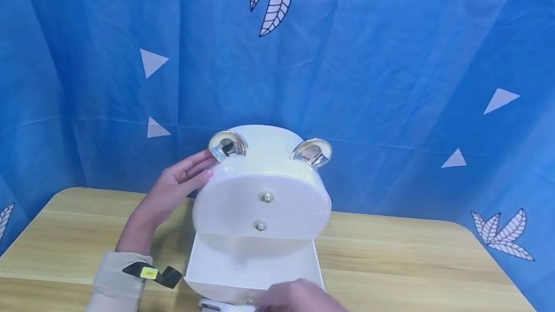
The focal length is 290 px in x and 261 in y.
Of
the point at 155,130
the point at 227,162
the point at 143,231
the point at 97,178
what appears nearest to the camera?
the point at 143,231

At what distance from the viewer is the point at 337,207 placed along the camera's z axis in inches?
29.91

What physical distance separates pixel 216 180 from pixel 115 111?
286mm

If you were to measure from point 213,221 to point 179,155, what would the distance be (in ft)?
0.73

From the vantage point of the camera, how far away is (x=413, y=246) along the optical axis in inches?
26.92

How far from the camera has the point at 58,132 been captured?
556mm

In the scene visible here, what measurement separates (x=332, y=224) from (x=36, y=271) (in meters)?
0.65

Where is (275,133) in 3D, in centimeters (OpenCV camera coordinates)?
(-0.4, -4.8, 56.9)

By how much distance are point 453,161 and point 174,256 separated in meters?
0.61

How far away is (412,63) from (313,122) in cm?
19.1

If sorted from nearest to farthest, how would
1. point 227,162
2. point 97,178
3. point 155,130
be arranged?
point 227,162, point 155,130, point 97,178

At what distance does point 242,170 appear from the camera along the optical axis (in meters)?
0.47

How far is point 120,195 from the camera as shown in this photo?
2.180 ft

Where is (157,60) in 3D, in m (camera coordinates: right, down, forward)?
(-0.208, -0.185, 0.492)

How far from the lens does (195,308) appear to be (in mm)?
460

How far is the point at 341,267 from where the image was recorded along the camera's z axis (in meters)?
0.64

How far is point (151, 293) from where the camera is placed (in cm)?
46.8

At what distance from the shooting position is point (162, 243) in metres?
0.55

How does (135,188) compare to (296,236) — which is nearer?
(296,236)

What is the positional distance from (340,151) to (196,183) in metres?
0.34

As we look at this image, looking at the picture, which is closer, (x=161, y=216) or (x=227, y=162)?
(x=161, y=216)

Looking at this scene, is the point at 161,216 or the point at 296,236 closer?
the point at 161,216

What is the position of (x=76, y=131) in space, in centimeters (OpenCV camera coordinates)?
(-41.8, -5.9, 56.0)
